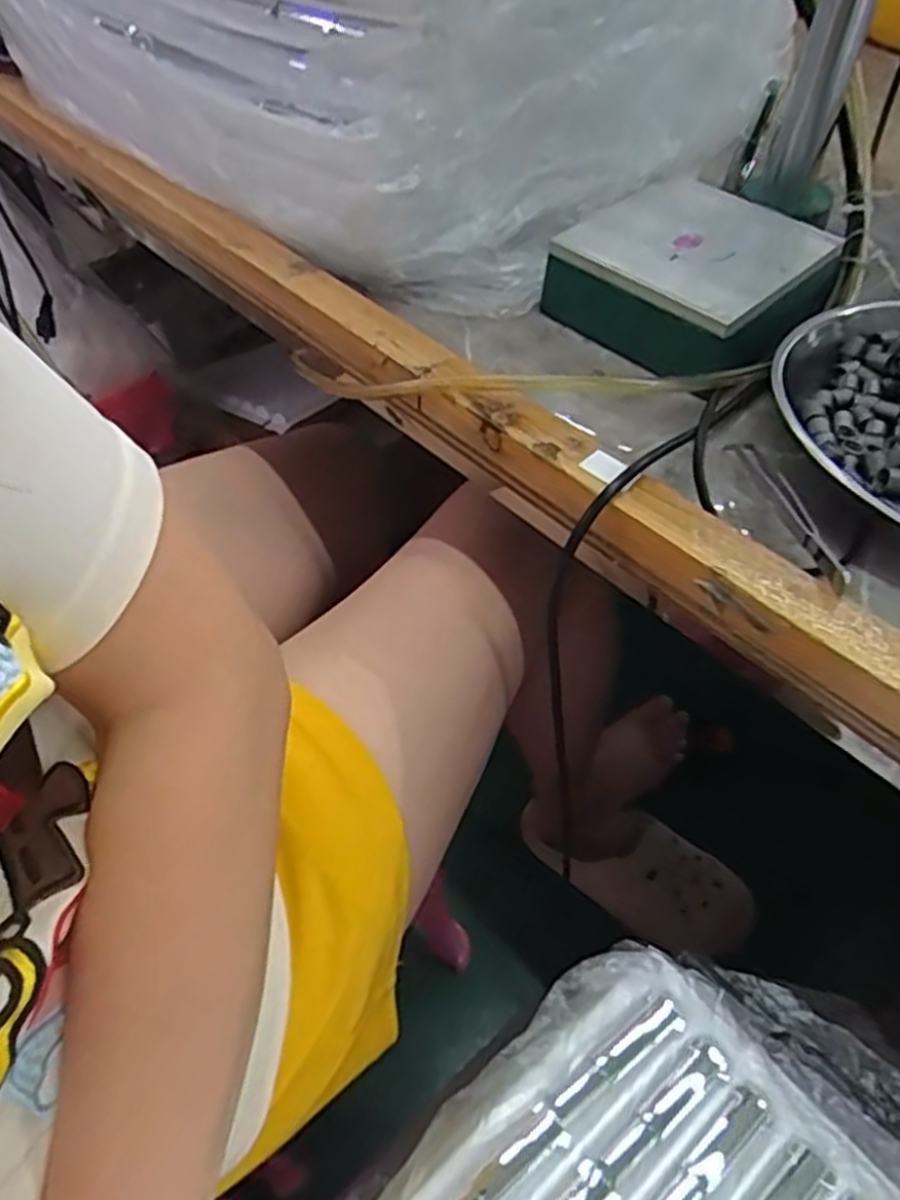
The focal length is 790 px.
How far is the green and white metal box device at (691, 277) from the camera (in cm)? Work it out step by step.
Edges: (544, 277), (838, 277)
Real size ≈ 17.6 cm
Size in pixels = 838 - 544 = 294 px
Depth = focal length · real size / size in pixels = 790 · 17.6 / 294 = 47.3 cm
